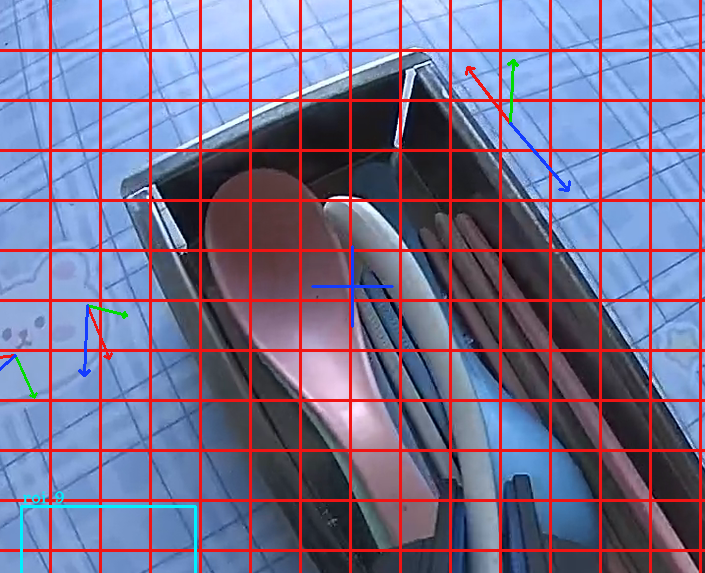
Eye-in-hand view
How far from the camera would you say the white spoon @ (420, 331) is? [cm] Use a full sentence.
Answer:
The white spoon @ (420, 331) appears at a camera distance of 12.7 centimetres.
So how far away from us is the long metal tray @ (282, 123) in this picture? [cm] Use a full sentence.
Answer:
The long metal tray @ (282, 123) is at a depth of 16.7 centimetres.
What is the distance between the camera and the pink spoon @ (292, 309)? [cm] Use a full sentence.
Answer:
The camera sees the pink spoon @ (292, 309) at a depth of 16.7 centimetres.
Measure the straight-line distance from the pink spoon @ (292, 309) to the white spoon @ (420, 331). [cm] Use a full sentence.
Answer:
Measured in 3D, the distance from the pink spoon @ (292, 309) to the white spoon @ (420, 331) is 5.1 centimetres.
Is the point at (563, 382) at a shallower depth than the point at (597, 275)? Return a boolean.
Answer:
true
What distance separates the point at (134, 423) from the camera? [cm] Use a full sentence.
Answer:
Measured from the camera, the point at (134, 423) is 17.6 centimetres away.
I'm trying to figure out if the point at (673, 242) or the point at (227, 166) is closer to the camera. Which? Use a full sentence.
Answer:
Checking the point at (673, 242) against the point at (227, 166), the one with less depth is the point at (227, 166).
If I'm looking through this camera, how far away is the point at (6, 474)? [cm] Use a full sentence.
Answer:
The point at (6, 474) is at a depth of 16.9 centimetres.
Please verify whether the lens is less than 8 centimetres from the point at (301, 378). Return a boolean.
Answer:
false
